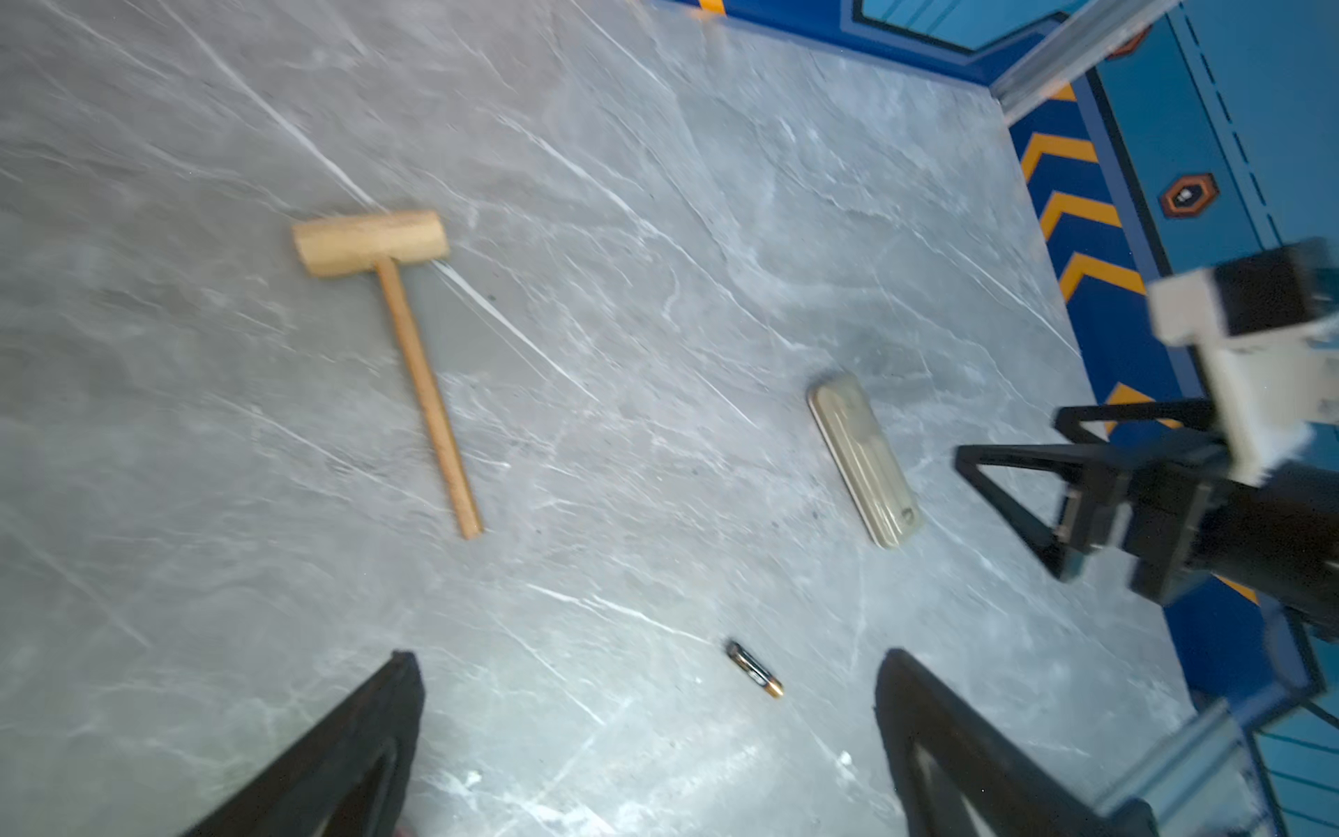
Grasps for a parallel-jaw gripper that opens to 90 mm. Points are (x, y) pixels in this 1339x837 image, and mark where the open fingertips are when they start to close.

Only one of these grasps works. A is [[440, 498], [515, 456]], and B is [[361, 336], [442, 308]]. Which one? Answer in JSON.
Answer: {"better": "B", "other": "off_balance"}

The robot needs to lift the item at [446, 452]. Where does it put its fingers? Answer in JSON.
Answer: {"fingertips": [[391, 389], [453, 375]]}

